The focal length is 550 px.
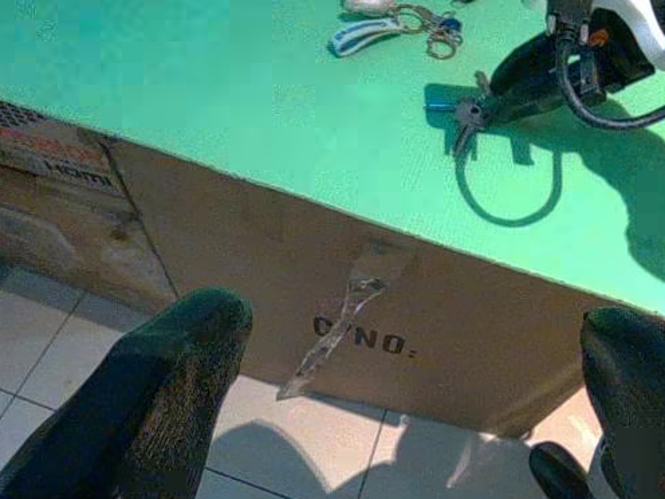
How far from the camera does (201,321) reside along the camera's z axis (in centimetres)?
8.6

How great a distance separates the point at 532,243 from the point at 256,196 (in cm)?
18.2

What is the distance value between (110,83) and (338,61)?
15.8 centimetres

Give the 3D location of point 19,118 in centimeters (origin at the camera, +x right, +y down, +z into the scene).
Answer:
(-27.5, -11.5, 50.3)

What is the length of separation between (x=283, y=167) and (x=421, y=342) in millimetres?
267

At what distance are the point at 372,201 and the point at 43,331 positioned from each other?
698mm

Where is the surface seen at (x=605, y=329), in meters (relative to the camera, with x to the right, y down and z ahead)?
(0.045, 0.013, 0.087)

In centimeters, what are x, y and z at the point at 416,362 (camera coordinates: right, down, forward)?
(9.4, 12.8, 60.3)

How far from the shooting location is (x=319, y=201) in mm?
338

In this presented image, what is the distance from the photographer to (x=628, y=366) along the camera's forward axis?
3.22 inches

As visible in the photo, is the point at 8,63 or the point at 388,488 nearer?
the point at 8,63

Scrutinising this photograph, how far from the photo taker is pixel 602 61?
0.961ft

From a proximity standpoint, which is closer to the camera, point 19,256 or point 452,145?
point 452,145

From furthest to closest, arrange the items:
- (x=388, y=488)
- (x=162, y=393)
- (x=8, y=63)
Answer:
(x=388, y=488), (x=8, y=63), (x=162, y=393)

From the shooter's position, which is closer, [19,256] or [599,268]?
[599,268]

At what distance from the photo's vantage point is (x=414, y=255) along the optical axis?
0.36m

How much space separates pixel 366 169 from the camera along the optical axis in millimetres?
350

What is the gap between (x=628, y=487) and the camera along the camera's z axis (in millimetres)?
82

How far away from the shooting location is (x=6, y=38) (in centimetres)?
40.5

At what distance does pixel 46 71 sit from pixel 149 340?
378 mm

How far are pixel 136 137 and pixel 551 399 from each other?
1.601ft

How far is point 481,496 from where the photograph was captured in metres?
0.72

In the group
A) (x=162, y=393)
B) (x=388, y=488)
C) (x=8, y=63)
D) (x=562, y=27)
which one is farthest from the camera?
(x=388, y=488)
